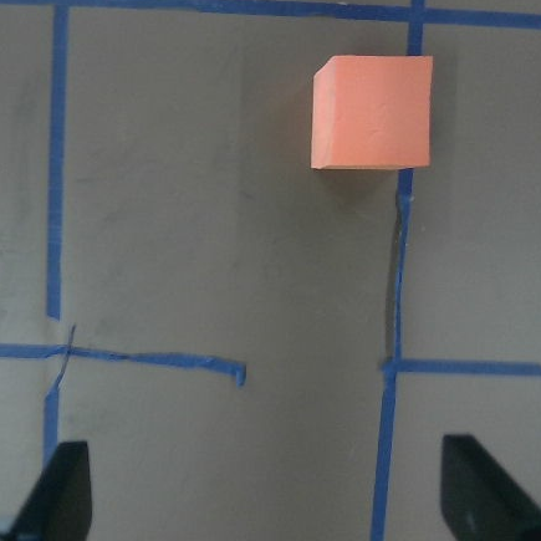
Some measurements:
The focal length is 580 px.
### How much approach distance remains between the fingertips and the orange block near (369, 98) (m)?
0.186 meters

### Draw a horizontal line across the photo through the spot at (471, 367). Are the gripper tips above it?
No

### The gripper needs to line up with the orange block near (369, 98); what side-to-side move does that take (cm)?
Right: 7.3 centimeters

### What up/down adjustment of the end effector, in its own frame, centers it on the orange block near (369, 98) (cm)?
Up: 12.3 centimeters

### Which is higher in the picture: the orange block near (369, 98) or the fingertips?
The orange block near (369, 98)

